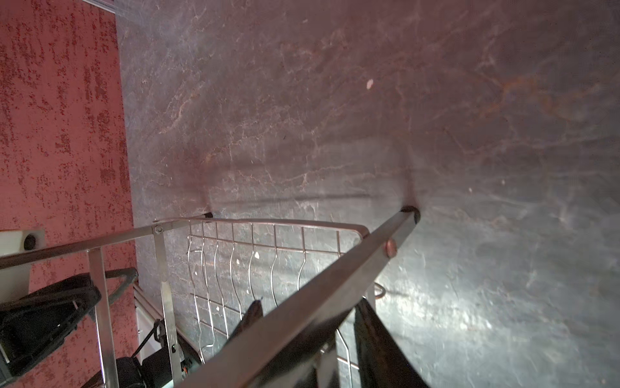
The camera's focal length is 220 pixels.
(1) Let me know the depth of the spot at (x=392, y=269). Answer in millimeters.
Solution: 195 millimeters
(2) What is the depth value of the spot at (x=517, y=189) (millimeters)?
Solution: 142 millimeters
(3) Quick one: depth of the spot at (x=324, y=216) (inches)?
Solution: 9.2 inches
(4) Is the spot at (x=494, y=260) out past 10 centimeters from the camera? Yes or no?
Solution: yes
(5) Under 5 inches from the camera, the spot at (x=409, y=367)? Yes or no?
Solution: yes
